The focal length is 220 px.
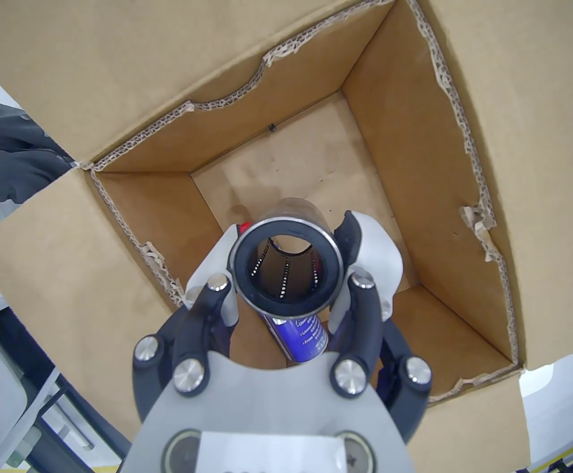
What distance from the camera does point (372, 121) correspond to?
0.22 m

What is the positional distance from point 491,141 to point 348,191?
170 millimetres

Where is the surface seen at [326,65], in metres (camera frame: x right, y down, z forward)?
(0.035, -0.128, 0.163)

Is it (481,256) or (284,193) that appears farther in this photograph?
(284,193)

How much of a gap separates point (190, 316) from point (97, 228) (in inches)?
4.46

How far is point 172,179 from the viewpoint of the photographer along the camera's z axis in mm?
230

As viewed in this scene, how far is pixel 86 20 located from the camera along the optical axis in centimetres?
8.9

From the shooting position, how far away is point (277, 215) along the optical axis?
3.83 inches

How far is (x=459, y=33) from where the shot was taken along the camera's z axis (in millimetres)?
103

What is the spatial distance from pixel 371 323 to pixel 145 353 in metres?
0.08

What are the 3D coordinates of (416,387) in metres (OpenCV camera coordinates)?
(0.043, 0.050, 0.063)

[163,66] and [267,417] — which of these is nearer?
[267,417]

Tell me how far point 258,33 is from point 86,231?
16.3 cm

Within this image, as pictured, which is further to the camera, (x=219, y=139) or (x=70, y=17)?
(x=219, y=139)

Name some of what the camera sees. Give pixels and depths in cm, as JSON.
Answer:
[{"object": "open cardboard box", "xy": [402, 179], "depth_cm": 22.3}, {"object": "blue can", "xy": [298, 336], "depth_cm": 26.5}, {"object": "metal sleeve", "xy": [287, 304], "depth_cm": 9.8}]

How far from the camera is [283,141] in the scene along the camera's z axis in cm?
26.8

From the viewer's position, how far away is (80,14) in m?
0.09

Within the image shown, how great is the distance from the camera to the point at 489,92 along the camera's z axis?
109 mm
